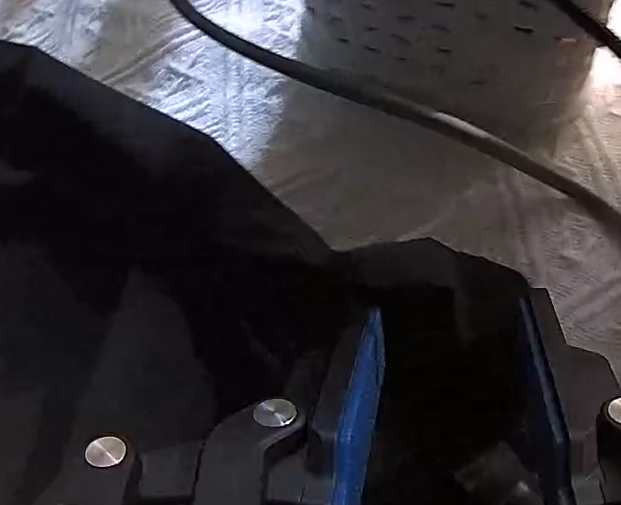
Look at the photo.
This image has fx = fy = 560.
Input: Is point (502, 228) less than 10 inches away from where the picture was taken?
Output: Yes.
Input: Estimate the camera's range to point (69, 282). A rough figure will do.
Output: About 6 inches.
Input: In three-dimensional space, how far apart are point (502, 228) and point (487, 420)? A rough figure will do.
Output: About 2 inches.
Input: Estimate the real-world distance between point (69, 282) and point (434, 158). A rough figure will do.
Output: About 5 inches.
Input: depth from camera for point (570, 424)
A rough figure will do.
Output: About 3 inches.
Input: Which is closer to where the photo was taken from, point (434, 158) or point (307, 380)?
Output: Point (307, 380).
